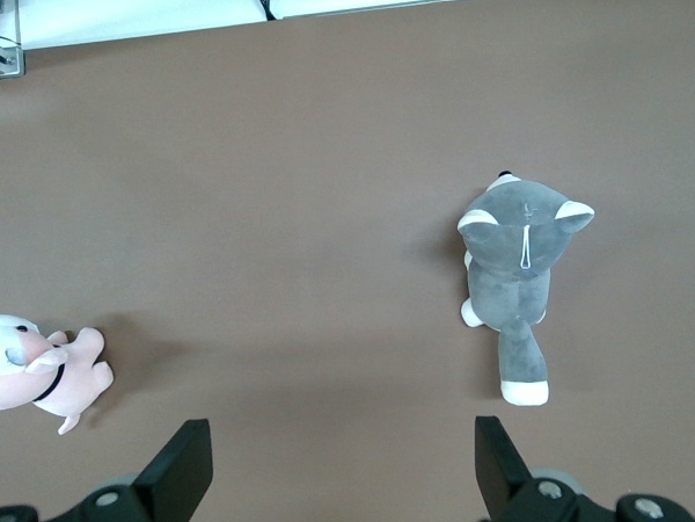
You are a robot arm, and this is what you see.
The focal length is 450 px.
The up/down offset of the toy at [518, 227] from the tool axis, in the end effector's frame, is 2.3 inches up.
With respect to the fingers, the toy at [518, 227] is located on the right.
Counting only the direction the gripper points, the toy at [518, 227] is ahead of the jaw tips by 12.3 inches.
